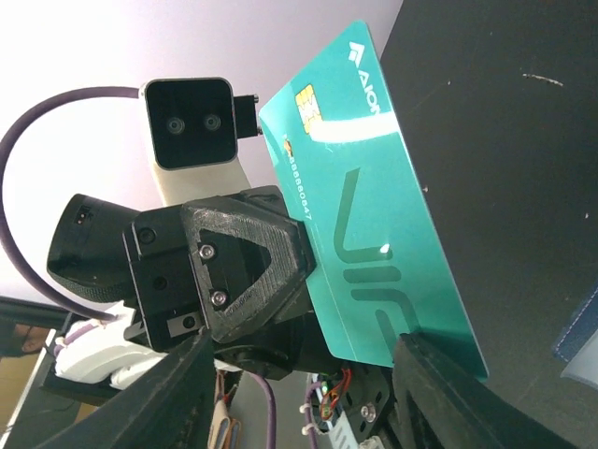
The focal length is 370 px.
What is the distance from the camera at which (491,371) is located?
0.793 feet

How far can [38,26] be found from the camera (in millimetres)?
504

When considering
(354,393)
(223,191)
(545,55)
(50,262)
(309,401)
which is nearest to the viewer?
(223,191)

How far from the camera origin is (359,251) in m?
0.10

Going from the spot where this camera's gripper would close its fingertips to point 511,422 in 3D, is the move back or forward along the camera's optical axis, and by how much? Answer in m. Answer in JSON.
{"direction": "back", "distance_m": 0.041}

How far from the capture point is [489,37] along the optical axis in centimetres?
33.2

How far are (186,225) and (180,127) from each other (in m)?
0.05

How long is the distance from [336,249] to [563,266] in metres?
0.19

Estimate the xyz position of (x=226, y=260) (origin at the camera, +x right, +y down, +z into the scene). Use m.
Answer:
(-0.030, 0.015, 0.163)

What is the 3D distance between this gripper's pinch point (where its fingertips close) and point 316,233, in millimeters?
35

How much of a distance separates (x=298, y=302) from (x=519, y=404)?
6.61 inches

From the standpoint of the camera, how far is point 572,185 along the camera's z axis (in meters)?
0.22

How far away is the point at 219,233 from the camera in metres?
0.16

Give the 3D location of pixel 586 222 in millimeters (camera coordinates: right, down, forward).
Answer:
(169, -2, 210)

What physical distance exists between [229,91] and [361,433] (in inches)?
12.47

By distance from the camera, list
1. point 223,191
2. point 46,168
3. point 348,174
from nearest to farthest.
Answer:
point 348,174
point 223,191
point 46,168

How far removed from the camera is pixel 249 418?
66.8cm

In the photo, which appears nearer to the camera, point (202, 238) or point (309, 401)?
point (202, 238)

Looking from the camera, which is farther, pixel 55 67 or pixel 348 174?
pixel 55 67

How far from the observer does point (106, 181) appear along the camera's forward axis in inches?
23.25

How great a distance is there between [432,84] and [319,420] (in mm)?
405

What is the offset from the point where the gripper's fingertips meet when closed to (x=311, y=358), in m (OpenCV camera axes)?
(0.014, 0.099, 0.269)

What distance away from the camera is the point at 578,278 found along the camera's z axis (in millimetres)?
206

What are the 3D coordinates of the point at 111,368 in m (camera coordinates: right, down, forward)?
(-0.209, 0.162, 0.412)

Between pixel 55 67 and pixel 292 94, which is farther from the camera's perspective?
pixel 55 67

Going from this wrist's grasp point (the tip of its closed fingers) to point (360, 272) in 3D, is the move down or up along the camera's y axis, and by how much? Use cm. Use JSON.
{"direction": "up", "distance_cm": 2.1}

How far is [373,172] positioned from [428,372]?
45mm
